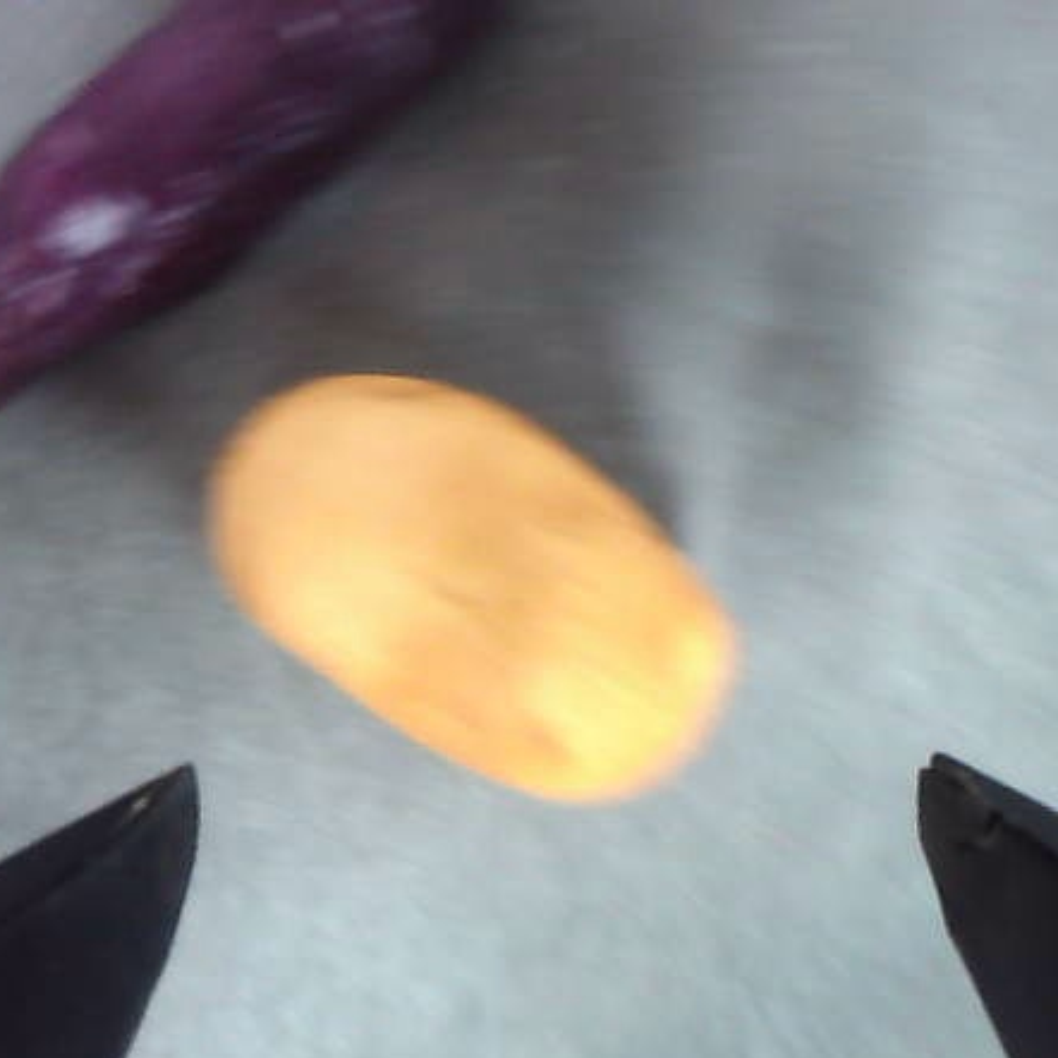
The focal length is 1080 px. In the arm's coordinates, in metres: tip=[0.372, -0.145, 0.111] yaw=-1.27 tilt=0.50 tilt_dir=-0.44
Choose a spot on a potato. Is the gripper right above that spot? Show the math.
Potato: at (408, 532)
Going straight down, the gripper lands at: (469, 747)
Gap right in the picture ≈ -0.011 m
Gap up in the picture ≈ 0.034 m
Picture right, in the arm's axes = (cos(yaw), sin(yaw)) = (cos(-1.27), sin(-1.27)) = (0.296, -0.955)
Picture up, in the arm's axes = (-sin(yaw), cos(yaw)) = (0.955, 0.296)
Move = gap right * picture right + gap up * picture up = -0.011 * (0.296, -0.955) + 0.034 * (0.955, 0.296) = (0.029, 0.021) m
New position = tip + move = (0.372, -0.145) + (0.029, 0.021) = (0.401, -0.124) m
Distance to move = sqrt(0.029^2 + 0.021^2) = 0.036 m
Lined up (within 0.02 m)? 0.036 >= 0.02, so no
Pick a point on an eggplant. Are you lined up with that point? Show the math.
Eggplant: at (226, 113)
Going straight down, the gripper lands at: (469, 747)
Gap right in the picture ≈ -0.036 m
Gap up in the picture ≈ 0.101 m
Picture right, in the arm's axes = (cos(yaw), sin(yaw)) = (cos(-1.27), sin(-1.27)) = (0.296, -0.955)
Picture up, in the arm's axes = (-sin(yaw), cos(yaw)) = (0.955, 0.296)
Move = gap right * picture right + gap up * picture up = -0.036 * (0.296, -0.955) + 0.101 * (0.955, 0.296) = (0.086, 0.064) m
New position = tip + move = (0.372, -0.145) + (0.086, 0.064) = (0.458, -0.081) m
Distance to move = sqrt(0.086^2 + 0.064^2) = 0.107 m
Lined up (within 0.02 m)? 0.107 >= 0.02, so no
